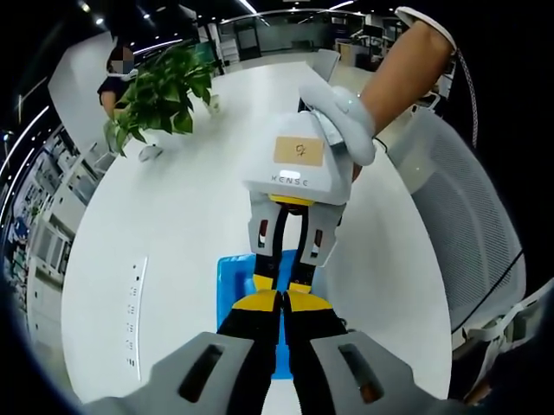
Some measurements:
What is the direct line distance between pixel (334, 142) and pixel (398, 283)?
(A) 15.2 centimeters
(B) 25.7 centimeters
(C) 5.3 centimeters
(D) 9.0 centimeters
(B)
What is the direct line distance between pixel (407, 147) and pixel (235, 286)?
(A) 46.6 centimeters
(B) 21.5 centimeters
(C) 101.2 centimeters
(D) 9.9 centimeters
(A)
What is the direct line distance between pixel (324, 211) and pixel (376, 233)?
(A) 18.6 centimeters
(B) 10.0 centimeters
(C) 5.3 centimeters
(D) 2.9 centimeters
(A)
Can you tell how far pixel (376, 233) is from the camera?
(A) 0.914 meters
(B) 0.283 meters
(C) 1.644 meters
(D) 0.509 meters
(B)
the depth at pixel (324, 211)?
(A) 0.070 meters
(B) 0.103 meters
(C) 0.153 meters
(C)
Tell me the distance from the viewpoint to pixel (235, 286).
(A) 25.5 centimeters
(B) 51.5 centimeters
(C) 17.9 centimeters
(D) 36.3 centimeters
(A)
